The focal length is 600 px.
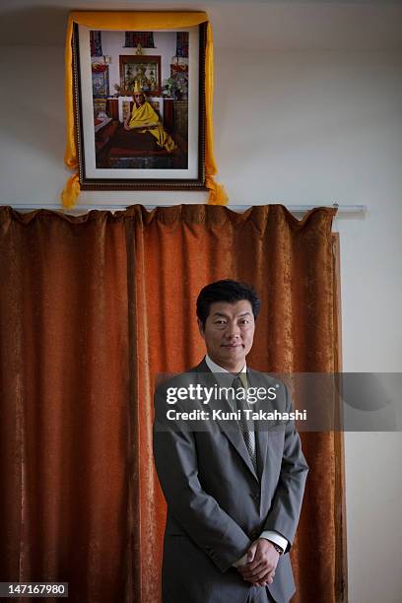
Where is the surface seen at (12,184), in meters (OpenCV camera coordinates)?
(-0.86, -0.53, 2.76)

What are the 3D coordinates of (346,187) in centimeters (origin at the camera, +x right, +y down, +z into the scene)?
(68, -53, 282)

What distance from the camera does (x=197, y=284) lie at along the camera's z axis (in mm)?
2697

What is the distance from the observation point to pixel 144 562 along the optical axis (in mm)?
2574

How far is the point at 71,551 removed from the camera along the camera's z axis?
2584mm

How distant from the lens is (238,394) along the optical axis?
1997 millimetres

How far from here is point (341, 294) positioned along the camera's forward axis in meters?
2.78

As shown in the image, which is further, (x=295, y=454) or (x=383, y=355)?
(x=383, y=355)

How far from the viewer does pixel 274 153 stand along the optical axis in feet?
9.26

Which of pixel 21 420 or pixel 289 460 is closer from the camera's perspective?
pixel 289 460

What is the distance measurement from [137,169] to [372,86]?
119 centimetres

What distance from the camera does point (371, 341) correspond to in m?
2.78

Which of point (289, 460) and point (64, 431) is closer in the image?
point (289, 460)

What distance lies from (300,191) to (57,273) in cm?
117

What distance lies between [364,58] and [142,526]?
237 centimetres

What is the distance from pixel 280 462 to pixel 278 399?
219 mm

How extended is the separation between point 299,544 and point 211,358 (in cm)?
111

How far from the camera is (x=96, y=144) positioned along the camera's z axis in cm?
271

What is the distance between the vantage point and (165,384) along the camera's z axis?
2004 millimetres

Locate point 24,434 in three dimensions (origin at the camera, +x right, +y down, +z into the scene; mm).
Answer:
(-766, 574, 2617)

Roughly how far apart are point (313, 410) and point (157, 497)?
2.56 ft
